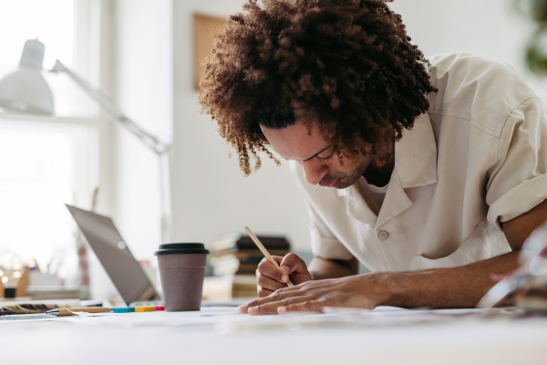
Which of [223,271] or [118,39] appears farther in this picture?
[118,39]

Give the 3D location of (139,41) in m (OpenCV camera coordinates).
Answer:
(-0.81, -0.84, 3.06)

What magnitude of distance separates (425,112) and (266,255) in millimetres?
457

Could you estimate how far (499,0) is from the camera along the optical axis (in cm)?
239

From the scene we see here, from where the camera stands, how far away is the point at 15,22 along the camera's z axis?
301 centimetres

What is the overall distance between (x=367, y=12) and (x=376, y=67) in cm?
14

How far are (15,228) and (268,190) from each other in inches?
58.5

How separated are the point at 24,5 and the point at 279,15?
8.55 ft

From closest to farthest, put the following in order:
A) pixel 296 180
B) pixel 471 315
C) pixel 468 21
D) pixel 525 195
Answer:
1. pixel 471 315
2. pixel 525 195
3. pixel 296 180
4. pixel 468 21

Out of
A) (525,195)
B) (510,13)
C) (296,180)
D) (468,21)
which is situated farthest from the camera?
(468,21)

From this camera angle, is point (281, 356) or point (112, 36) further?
point (112, 36)

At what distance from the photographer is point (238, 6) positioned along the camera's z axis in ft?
9.98

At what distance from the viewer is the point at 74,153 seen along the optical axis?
3.20 metres

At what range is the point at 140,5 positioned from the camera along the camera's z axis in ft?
10.1

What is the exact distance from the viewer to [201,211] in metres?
2.79

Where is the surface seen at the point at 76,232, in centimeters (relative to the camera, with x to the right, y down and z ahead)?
(-94, 24, 242)

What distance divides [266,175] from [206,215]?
0.44m

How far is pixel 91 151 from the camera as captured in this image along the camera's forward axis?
127 inches

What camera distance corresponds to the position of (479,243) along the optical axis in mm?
1104

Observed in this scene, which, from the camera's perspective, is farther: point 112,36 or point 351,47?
point 112,36

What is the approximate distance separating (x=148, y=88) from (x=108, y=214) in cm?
83

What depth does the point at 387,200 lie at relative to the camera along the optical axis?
45.6 inches

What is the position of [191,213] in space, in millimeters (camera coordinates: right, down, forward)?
(-442, 170, 2766)
